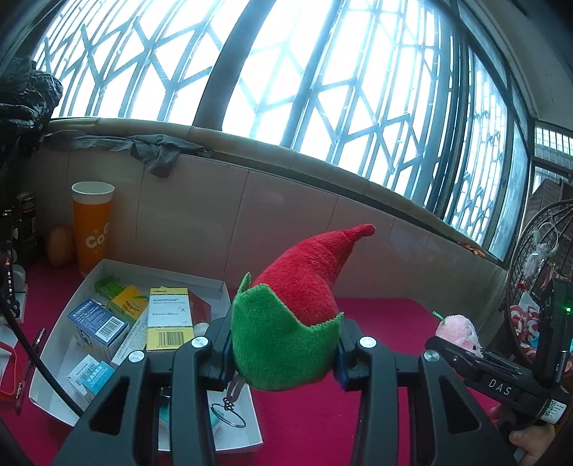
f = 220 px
camera range to the red-and-green plush chili at x=297, y=305: 8.3 cm
closest between point x=229, y=329 and point x=444, y=170: point x=229, y=329
point x=412, y=89 depth (from camera): 63.2 cm
estimated depth of point x=355, y=369: 6.7 cm
point x=282, y=233 depth: 45.4 cm
deeper of point x=160, y=91 and point x=268, y=302: point x=160, y=91
